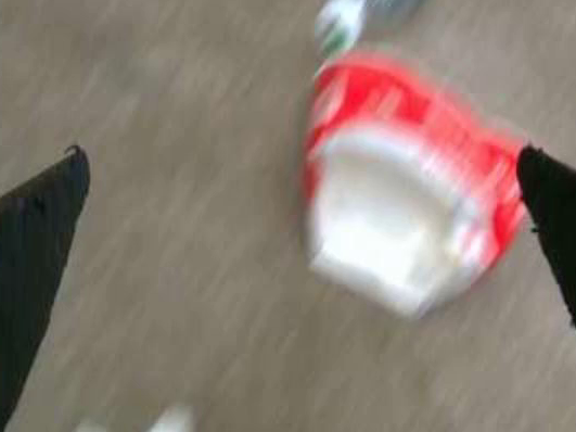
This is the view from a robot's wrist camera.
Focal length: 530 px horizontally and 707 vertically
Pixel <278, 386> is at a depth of 26.7 cm.
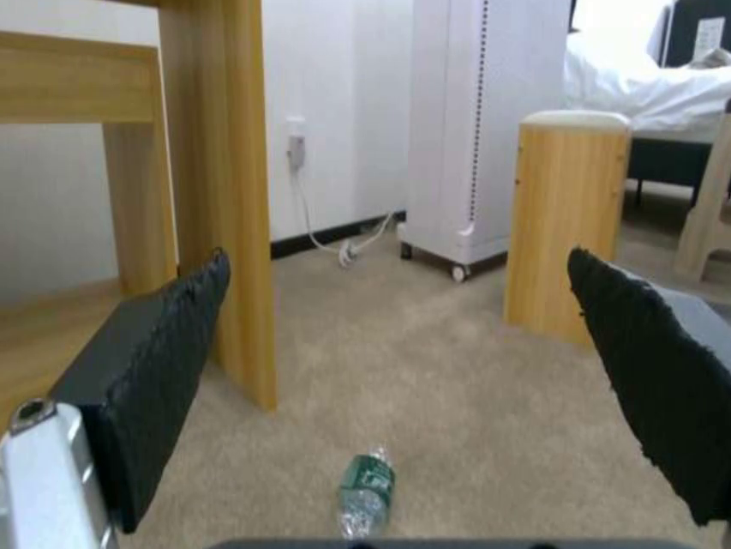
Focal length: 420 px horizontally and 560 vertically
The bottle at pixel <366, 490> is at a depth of 56.6 cm.
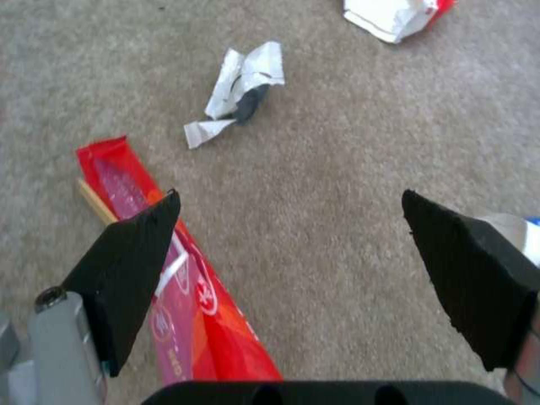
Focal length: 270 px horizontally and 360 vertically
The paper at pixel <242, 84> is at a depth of 24.5 cm.
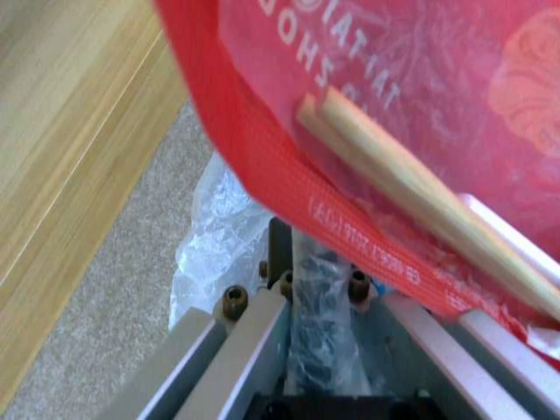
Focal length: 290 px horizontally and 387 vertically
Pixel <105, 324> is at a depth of 34.8 cm.
